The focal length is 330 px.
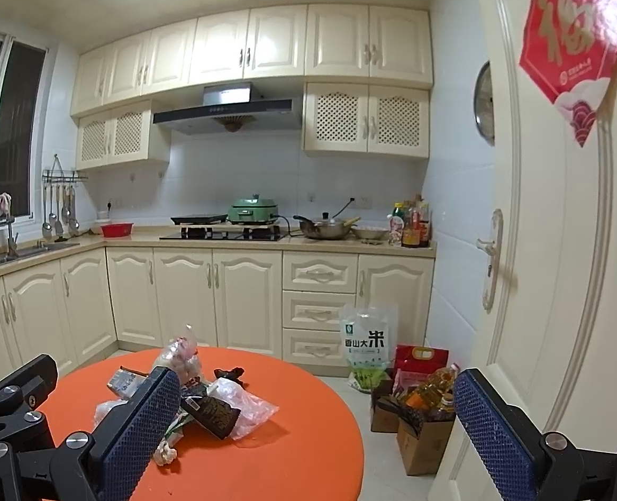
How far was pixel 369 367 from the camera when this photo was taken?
1.64 metres

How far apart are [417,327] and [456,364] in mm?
537

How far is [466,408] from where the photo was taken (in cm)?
9.1

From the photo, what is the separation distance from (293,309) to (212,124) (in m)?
1.30

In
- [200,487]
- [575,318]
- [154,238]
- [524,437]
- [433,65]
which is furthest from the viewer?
[154,238]

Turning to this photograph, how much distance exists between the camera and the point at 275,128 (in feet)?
7.09

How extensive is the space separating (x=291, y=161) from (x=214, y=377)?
1.85m

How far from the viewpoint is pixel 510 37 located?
519 mm

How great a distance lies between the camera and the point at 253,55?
1.72 metres

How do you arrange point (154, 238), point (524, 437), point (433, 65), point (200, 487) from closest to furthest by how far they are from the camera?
point (524, 437) < point (200, 487) < point (433, 65) < point (154, 238)

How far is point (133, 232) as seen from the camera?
2130 mm

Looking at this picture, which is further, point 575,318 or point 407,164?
point 407,164

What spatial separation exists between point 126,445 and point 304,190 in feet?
7.23

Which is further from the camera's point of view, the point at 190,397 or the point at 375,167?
the point at 375,167

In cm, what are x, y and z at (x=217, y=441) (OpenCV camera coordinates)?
(-12.8, 26.1, 38.3)

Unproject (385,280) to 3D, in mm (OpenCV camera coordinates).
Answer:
(410, 155, 1706)

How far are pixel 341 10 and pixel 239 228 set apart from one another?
1512mm

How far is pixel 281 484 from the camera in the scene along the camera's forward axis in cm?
31.1

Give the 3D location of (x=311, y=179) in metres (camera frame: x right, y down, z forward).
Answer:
(0.019, -0.490, 2.203)

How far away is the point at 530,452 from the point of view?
57 mm

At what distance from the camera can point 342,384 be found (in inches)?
69.82

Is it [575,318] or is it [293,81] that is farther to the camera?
[293,81]

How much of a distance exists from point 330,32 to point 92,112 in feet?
5.86
